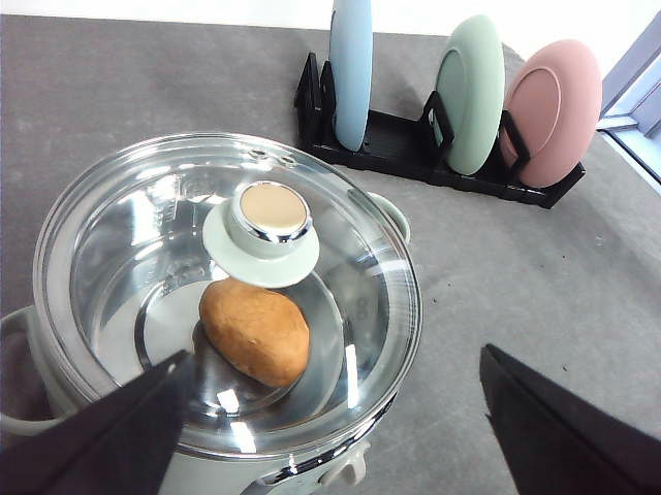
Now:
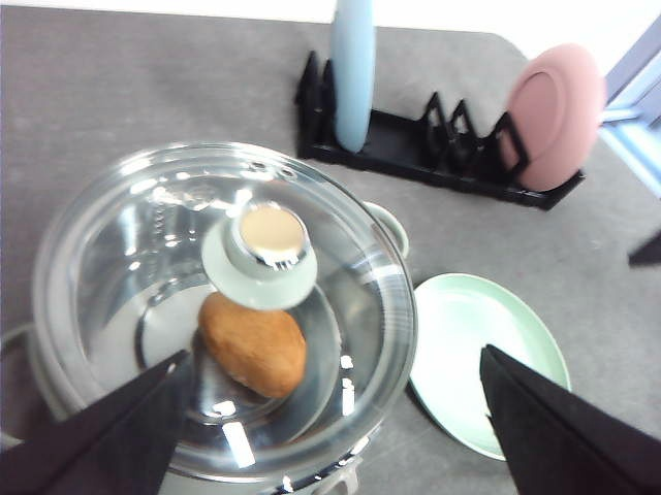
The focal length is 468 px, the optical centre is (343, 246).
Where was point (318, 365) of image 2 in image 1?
[321, 356]
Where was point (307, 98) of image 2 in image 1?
[306, 99]
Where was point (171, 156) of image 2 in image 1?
[173, 145]
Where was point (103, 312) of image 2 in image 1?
[104, 303]
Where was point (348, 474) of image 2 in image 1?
[355, 459]
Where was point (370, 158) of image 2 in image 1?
[370, 157]
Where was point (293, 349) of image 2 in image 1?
[297, 334]
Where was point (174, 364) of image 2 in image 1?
on the gripper
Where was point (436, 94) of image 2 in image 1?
[434, 93]
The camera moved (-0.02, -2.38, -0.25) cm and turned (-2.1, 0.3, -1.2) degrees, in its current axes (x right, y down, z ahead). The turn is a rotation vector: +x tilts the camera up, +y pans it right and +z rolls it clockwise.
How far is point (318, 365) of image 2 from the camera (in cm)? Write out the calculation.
In image 1: (321, 356)
Lens distortion: small
With the camera's turn undone = (321, 356) rotated by (2.1, -0.3, 1.2) degrees = (317, 338)
Parallax in y = 338 - 365 = -27 px
Pixels from centre = 338 - 246 = 92 px
Depth = (focal length × move down - pixels from centre × move ahead) / parallax = (468 × (-2.38) - 92 × (-0.25)) / (-27) = (-1113.84 - (-23)) / (-27) = -1090.84 / (-27) = 40.4 cm
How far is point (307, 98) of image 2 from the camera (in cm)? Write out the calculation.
In image 1: (306, 99)
Lens distortion: small
With the camera's turn undone = (306, 99) rotated by (2.1, -0.3, 1.2) degrees = (306, 79)
Parallax in y = 79 - 98 = -19 px
Pixels from centre = 79 - 246 = -167 px
Depth = (focal length × move down - pixels from centre × move ahead) / parallax = (468 × (-2.38) - (-167) × (-0.25)) / (-19) = (-1113.84 - 41.75) / (-19) = -1155.59 / (-19) = 60.8 cm
